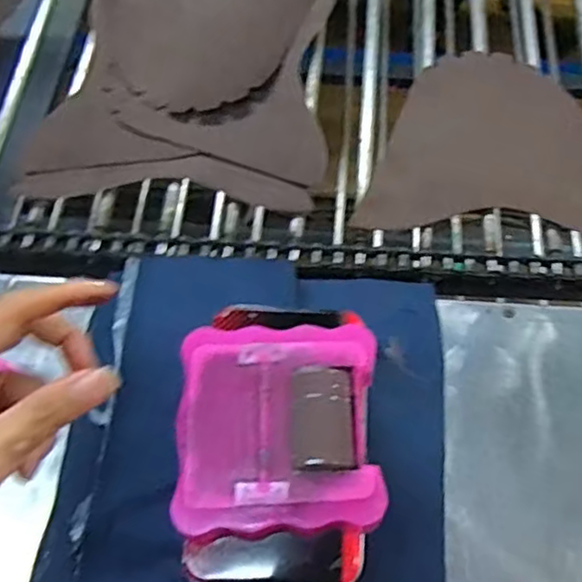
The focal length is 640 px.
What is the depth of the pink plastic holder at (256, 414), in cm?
34.4
